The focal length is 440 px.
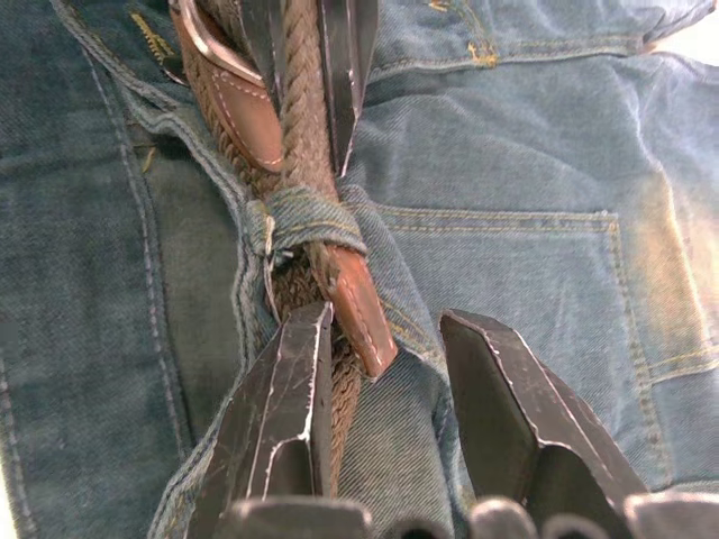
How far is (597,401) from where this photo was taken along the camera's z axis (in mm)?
206

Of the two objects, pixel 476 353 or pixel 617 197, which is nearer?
pixel 476 353

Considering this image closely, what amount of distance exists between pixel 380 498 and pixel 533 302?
118mm

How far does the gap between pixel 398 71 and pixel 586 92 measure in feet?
0.400

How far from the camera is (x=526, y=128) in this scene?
0.712 feet

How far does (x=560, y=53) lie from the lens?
9.23 inches

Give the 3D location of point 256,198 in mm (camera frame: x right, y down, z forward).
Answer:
(-27, -18, 115)

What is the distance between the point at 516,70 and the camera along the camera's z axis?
22.0 cm

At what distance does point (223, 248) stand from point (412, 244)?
0.076 m

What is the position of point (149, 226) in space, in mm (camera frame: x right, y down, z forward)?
(-62, -12, 128)

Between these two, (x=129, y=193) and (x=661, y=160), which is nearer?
(x=129, y=193)

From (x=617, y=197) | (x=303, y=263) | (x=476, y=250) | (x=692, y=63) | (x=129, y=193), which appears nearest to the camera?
(x=303, y=263)

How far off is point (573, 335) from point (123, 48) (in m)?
0.215

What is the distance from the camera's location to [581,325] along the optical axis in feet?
0.697

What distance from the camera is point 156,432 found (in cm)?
11.8

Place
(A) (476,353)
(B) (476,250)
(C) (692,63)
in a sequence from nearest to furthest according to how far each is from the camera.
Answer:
(A) (476,353) → (B) (476,250) → (C) (692,63)

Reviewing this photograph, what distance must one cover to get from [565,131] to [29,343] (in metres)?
0.243

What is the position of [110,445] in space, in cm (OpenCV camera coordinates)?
(-6.5, 4.6, 11.4)

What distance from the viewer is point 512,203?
0.207 meters

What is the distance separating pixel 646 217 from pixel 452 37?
14.9cm

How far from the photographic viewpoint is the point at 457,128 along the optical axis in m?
0.196

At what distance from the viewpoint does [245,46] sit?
0.112 meters

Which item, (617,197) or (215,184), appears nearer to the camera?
(215,184)
